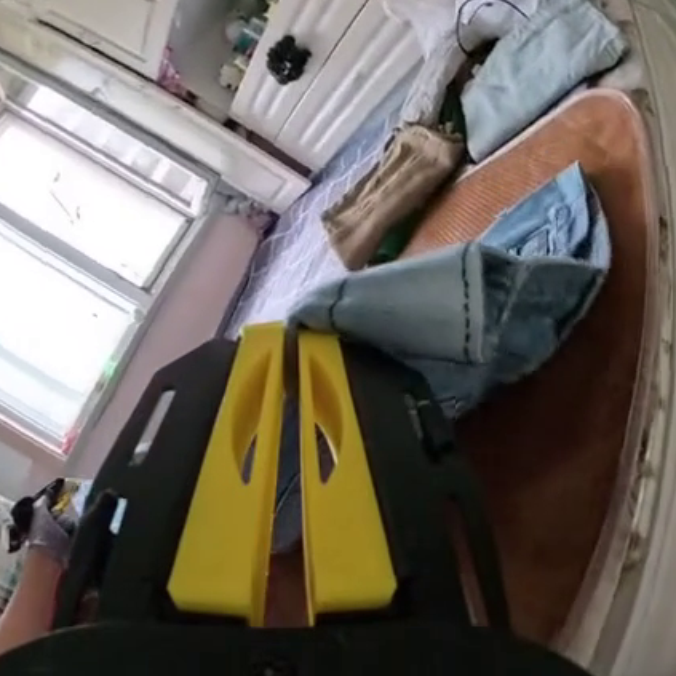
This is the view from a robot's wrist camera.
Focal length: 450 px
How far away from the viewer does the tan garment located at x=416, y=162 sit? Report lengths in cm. roughly 93.2 centimeters
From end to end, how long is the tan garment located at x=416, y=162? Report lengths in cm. roughly 35.7 centimeters
